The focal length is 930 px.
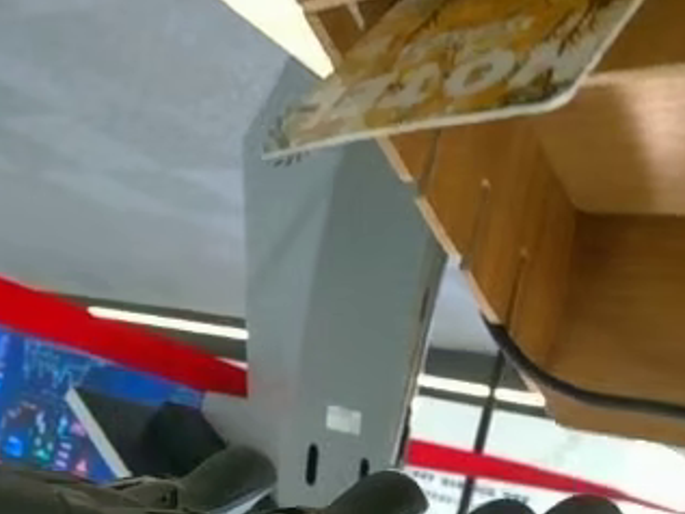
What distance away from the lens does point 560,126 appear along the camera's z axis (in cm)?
22.7

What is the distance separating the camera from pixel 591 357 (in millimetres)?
230

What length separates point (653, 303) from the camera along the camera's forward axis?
8.93 inches

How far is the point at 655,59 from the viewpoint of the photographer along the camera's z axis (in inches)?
5.62

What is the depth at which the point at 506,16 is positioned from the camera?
0.12m

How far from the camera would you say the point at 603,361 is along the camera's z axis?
22.8 centimetres

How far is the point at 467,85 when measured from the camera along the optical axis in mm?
113

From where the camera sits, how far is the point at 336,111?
129mm
